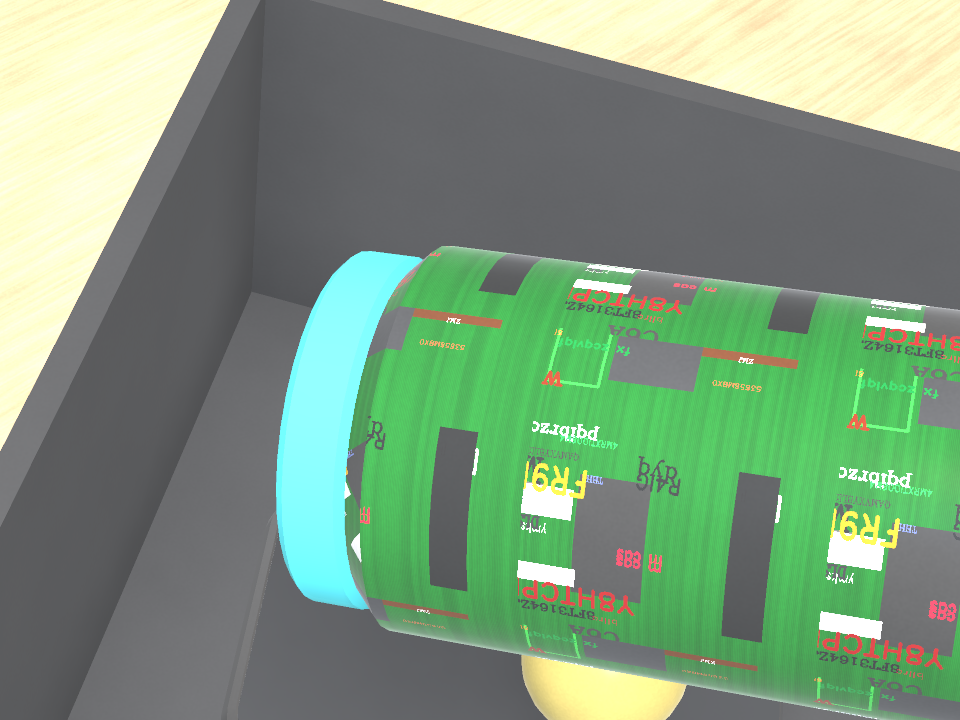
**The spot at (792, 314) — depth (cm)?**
Depth: 35.9 centimeters.

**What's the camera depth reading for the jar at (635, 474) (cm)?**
Its depth is about 34.6 centimeters.

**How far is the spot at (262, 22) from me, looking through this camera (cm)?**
Approximately 45.8 centimeters.

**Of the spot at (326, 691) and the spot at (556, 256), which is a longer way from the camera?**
The spot at (556, 256), by depth.

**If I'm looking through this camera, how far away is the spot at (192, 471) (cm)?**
50.1 centimeters, roughly.

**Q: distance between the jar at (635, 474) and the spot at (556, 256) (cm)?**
My estimate is 16.2 centimeters.

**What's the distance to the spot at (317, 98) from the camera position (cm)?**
Its depth is about 47.6 centimeters.

